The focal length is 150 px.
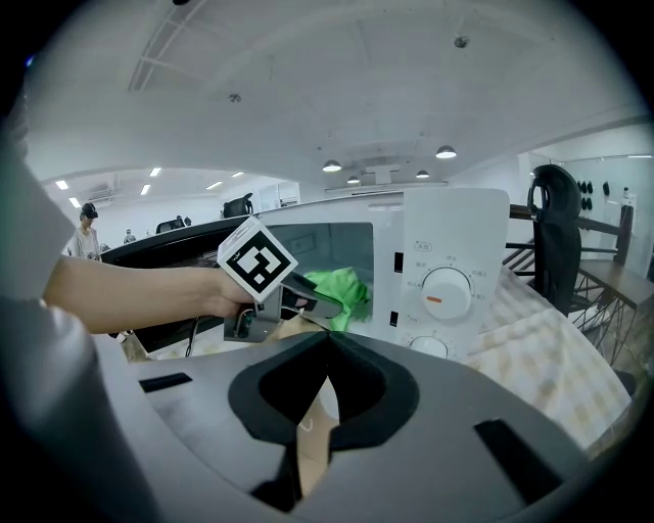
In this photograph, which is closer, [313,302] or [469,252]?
[469,252]

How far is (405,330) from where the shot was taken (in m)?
0.150

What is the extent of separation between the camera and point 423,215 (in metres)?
0.109

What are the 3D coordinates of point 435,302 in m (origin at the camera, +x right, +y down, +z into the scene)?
(0.085, 0.037, 0.105)

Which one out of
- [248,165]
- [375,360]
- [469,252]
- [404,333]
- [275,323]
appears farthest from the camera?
[248,165]

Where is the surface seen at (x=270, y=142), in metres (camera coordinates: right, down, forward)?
(-1.354, -2.675, 3.022)

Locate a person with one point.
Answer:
[88,236]

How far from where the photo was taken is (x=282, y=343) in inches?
3.20

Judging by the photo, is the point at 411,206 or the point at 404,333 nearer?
the point at 411,206

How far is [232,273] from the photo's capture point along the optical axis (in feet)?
0.501

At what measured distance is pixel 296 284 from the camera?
0.212m

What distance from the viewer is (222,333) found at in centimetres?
30.2

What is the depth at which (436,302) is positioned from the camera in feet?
0.343

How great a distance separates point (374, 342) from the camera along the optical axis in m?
0.084

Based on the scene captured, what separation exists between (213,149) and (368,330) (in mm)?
3931

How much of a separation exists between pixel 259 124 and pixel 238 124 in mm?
424

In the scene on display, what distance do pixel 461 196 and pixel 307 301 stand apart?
206 millimetres

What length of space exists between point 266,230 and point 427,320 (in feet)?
0.632
